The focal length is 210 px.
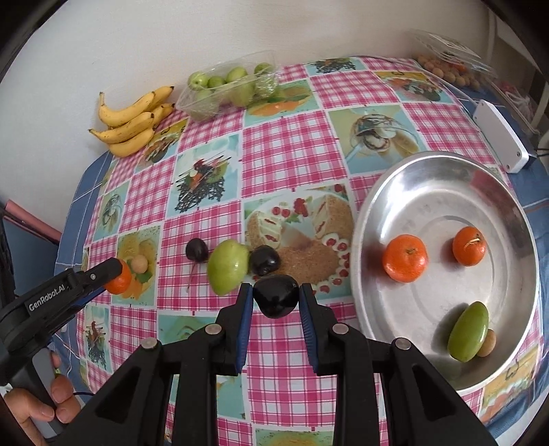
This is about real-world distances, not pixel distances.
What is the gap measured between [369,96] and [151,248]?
15.07 inches

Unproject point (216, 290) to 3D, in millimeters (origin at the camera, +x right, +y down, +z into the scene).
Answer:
(-53, 51, 186)

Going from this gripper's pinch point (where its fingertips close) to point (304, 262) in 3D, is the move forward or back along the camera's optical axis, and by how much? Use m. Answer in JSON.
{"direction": "forward", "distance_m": 0.063}

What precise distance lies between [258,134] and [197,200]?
0.122 meters

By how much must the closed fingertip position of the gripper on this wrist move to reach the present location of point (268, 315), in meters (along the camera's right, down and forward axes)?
(-0.004, 0.010, -0.010)

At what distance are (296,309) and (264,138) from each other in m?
0.216

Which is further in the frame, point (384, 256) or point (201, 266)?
point (201, 266)

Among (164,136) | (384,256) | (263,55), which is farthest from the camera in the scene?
(164,136)

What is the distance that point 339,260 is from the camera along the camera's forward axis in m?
0.184

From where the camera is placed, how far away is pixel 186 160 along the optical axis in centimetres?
29.4

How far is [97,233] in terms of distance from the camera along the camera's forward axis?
0.323 metres

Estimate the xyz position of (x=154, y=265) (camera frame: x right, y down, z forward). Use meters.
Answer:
(-0.157, 0.039, 0.245)

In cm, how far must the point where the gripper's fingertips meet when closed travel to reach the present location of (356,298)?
6.0

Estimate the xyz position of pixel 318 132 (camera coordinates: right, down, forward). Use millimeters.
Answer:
(57, -132, 240)

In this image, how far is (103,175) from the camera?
1.354ft

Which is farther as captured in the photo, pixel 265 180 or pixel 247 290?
pixel 265 180

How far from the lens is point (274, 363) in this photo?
0.166 meters

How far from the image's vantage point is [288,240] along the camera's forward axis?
0.204 m

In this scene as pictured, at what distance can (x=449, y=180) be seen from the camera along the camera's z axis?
161 mm

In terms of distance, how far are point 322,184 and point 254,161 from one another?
93 mm

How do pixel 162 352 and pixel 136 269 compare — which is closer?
pixel 162 352

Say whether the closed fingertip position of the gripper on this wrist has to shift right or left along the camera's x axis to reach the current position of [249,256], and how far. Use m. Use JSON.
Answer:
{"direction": "left", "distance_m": 0.023}

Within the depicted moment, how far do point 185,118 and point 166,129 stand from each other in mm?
51

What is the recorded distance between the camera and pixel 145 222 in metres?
0.278

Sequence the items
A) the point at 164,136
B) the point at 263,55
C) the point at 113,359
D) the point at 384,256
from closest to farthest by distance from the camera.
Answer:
the point at 384,256 < the point at 113,359 < the point at 263,55 < the point at 164,136

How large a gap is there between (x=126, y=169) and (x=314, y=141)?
1.281 feet

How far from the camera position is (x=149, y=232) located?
0.268 m
